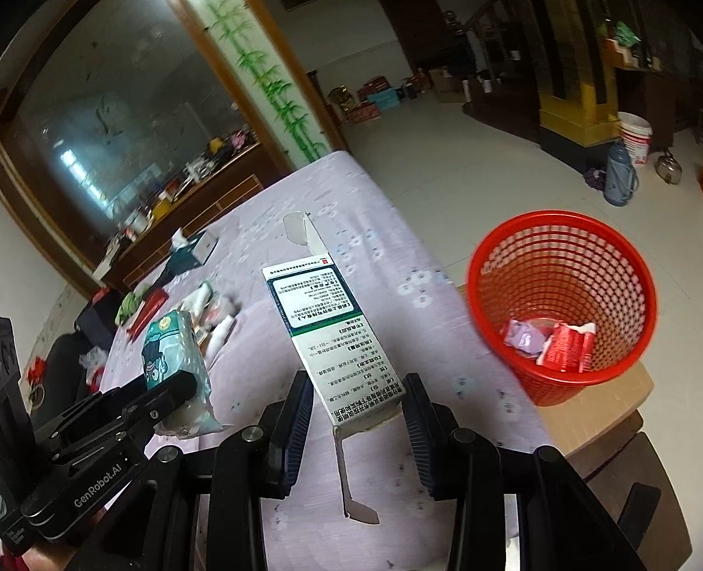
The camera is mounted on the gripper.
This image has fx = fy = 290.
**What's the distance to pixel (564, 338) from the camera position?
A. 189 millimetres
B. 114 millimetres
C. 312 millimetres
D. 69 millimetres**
C

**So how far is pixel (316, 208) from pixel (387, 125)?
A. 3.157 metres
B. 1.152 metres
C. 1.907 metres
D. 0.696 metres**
A

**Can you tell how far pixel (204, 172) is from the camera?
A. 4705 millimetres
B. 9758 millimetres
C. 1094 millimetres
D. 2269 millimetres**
C

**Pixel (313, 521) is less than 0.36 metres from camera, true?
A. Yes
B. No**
A

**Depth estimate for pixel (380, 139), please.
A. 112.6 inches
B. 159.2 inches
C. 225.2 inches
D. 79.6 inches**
A

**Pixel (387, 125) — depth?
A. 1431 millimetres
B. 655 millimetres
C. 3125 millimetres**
C

